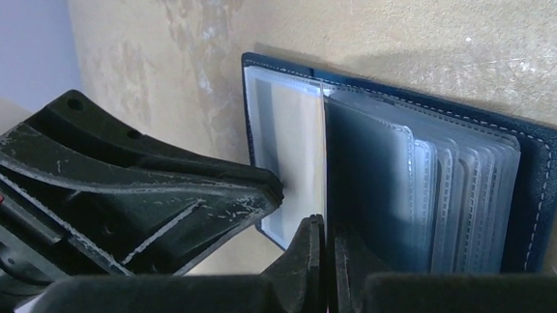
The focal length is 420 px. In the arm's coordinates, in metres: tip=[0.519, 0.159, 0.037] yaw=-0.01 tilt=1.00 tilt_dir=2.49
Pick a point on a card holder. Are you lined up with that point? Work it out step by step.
Card holder: at (456, 217)
Going straight down, the gripper lands at: (383, 214)
Gap right in the picture ≈ 0.045 m
Gap up in the picture ≈ 0.019 m
Picture right, in the arm's axes = (cos(yaw), sin(yaw)) = (cos(-0.01), sin(-0.01)) = (1.000, -0.010)
Picture up, in the arm's axes = (-sin(yaw), cos(yaw)) = (0.010, 1.000)
Move = gap right · picture right + gap up · picture up = 0.045 · (1.000, -0.010) + 0.019 · (0.010, 1.000) = (0.045, 0.019) m
Target = tip + move = (0.519, 0.159) + (0.045, 0.019) = (0.564, 0.178) m
Distance to move = √(0.045² + 0.019²) = 0.049 m
Lined up (within 0.02 m)? 0.049 ≥ 0.02, so no
